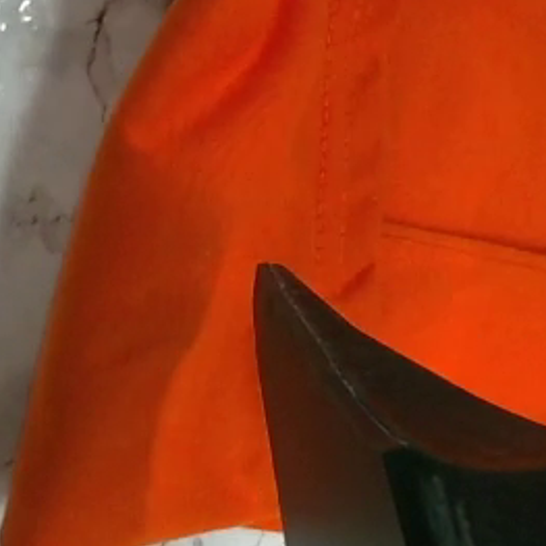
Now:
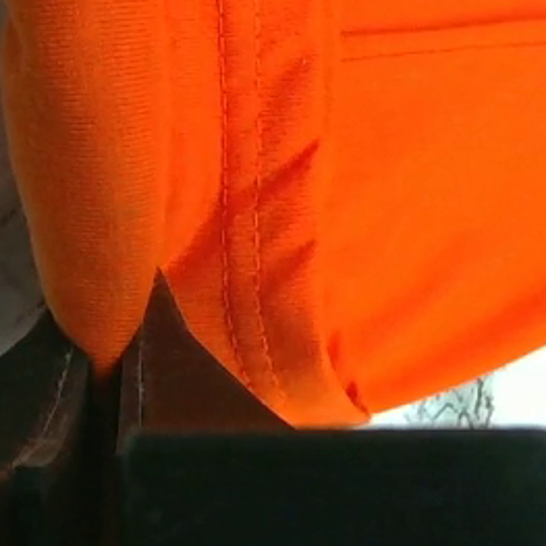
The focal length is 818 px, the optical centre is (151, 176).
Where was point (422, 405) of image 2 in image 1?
out of view
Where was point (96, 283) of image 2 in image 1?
moved
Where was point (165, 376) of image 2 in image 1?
on the gripper
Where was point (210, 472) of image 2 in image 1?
on the gripper
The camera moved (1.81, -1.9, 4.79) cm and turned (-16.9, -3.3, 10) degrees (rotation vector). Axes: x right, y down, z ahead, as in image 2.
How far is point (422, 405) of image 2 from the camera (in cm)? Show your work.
Same point in image 1: out of view, so can't triangulate
Depth by eye ≈ 20.4 cm
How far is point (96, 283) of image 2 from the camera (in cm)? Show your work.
Same point in image 1: it moved, so can't triangulate
Depth by eye ≈ 11.1 cm
